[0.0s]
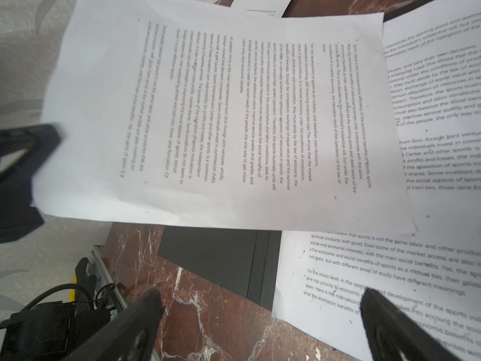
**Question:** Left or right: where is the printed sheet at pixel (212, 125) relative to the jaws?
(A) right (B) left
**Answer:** B

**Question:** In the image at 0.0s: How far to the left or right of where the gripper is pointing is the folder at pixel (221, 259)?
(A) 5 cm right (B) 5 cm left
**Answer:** B

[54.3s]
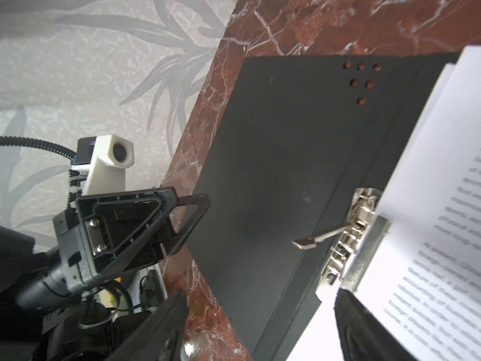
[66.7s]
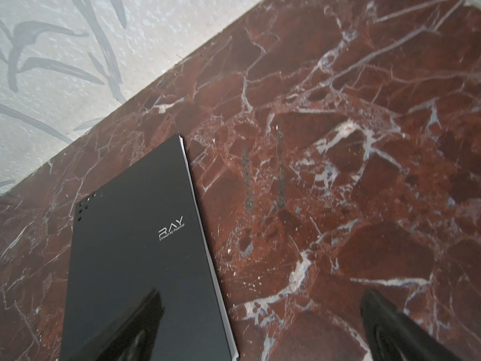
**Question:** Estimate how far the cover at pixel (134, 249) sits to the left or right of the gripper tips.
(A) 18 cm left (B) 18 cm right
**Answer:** A

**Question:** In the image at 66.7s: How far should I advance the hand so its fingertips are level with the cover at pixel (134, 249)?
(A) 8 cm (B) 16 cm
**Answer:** B

